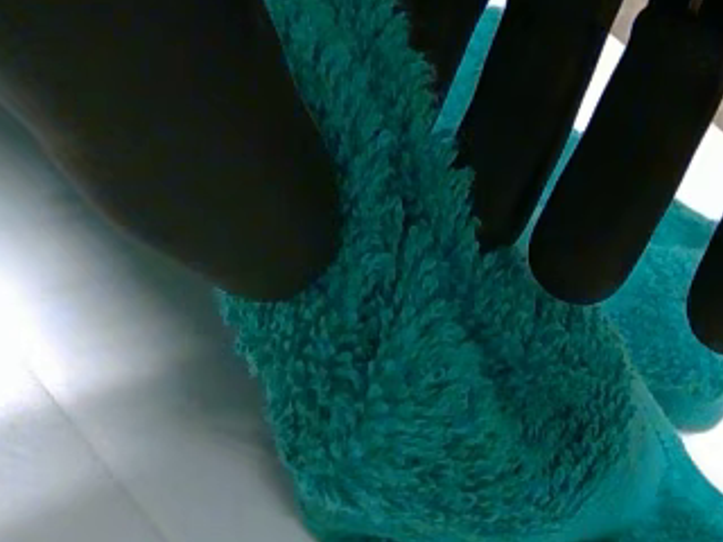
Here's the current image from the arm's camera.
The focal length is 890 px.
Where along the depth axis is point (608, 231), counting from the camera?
around 12.7cm
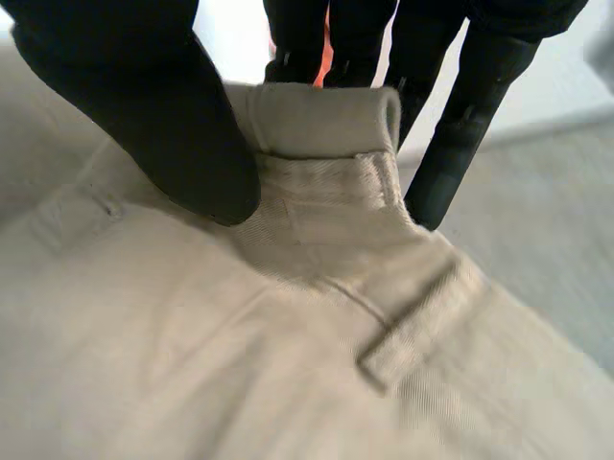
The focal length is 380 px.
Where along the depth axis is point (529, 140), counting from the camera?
around 79.3cm
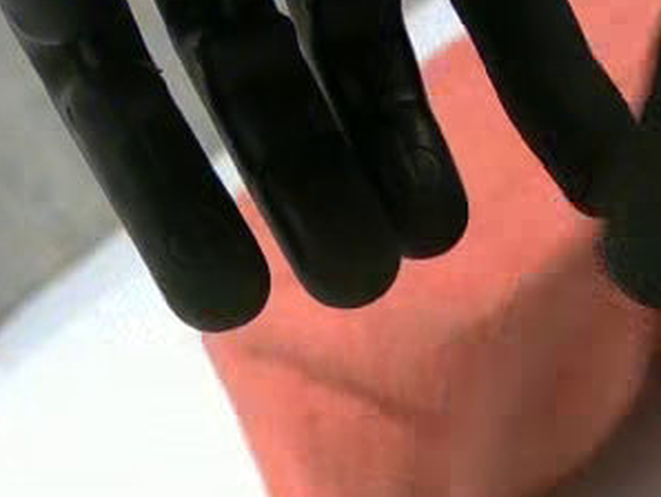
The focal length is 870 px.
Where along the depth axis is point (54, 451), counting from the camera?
around 45.7cm
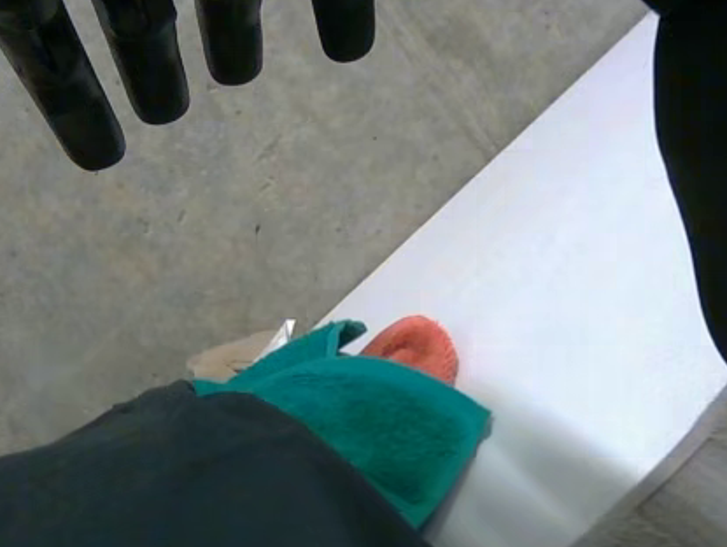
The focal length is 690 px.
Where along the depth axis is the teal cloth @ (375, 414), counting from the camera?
around 31.6cm
